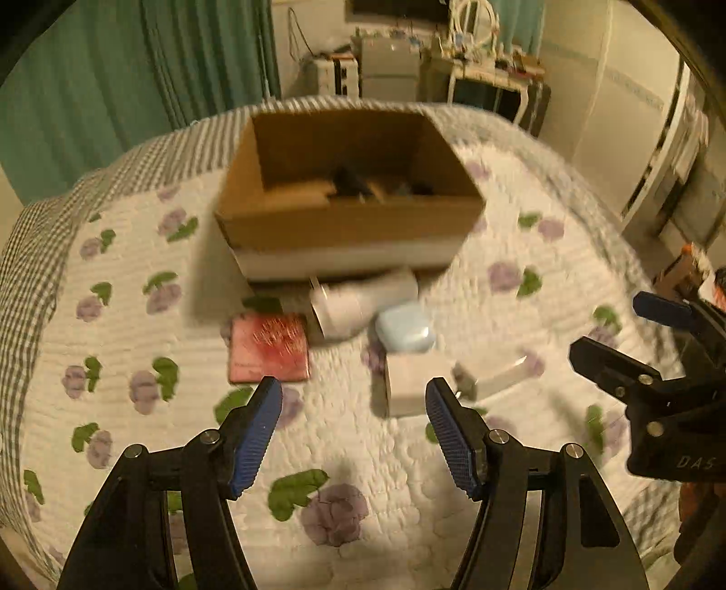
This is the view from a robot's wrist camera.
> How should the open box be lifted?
Support it from underneath, keeping it upright
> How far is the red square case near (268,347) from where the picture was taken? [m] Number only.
0.239
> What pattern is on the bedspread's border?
Small checks
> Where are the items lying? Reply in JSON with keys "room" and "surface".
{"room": "bedroom", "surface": "bed"}
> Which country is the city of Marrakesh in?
Morocco
